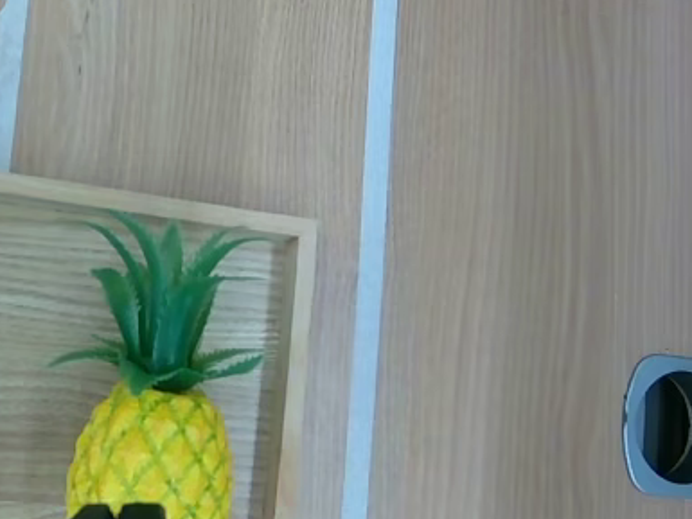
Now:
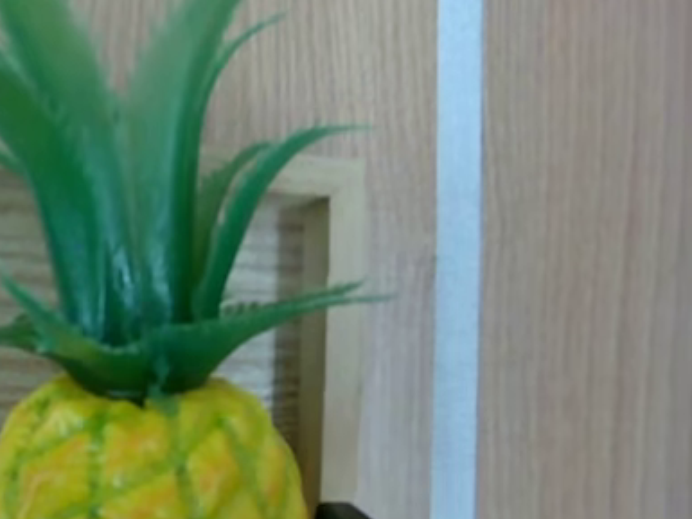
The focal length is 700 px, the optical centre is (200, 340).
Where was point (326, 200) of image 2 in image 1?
[297, 238]
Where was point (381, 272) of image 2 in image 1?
[327, 279]
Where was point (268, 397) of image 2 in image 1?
[263, 339]
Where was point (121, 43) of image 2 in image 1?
[196, 151]
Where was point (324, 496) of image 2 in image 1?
[288, 386]
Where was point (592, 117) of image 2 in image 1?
[450, 202]
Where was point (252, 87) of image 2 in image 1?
[263, 177]
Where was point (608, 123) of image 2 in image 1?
[459, 205]
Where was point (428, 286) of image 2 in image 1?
[353, 288]
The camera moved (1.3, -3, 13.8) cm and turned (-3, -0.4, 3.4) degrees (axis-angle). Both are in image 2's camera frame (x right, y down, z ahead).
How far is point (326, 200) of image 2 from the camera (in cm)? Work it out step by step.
In image 1: (297, 238)
Lens distortion: small
Without the rotation = (297, 238) rotated by (3, 0.4, -3.4) degrees = (296, 194)
Parallax in x = 296 - 326 = -30 px
Pixels from centre = 296 - 200 = 96 px
Depth = (focal length × move right - pixels from centre × move ahead) / parallax = (700 × 1.3 - 96 × 13.8) / (-30) = (910 - 1324.8) / (-30) = -414.8 / (-30) = 13.8 cm
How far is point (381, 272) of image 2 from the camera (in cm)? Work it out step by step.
In image 1: (327, 279)
Lens distortion: small
Without the rotation = (327, 279) rotated by (3, 0.4, -3.4) degrees = (328, 234)
Parallax in x = 328 - 381 = -53 px
Pixels from centre = 328 - 200 = 128 px
Depth = (focal length × move right - pixels from centre × move ahead) / parallax = (700 × 1.3 - 128 × 13.8) / (-53) = (910 - 1766.4) / (-53) = -856.4 / (-53) = 16.2 cm
